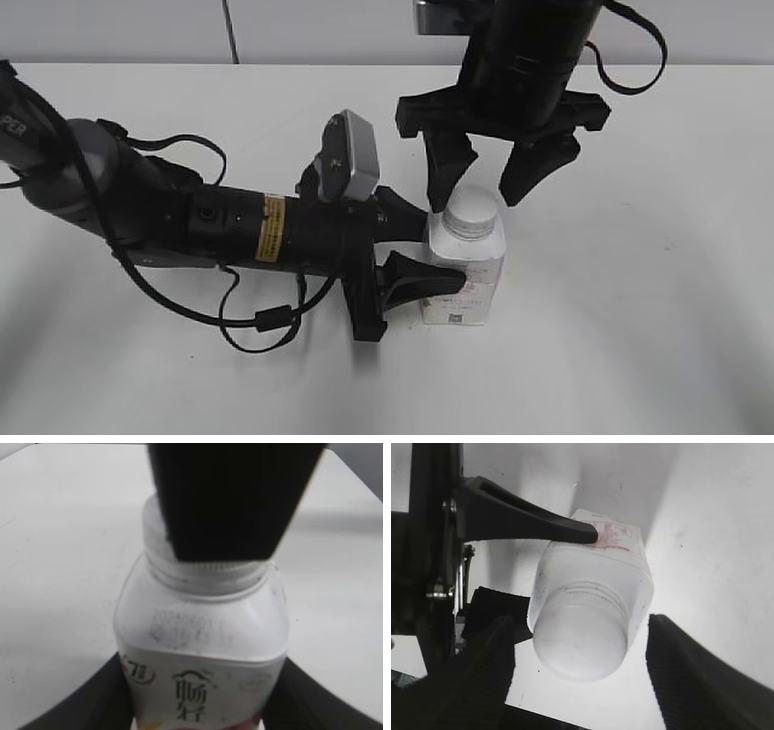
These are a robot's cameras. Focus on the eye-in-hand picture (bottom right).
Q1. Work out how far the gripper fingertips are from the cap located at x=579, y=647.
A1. Looks like 0.4 cm.

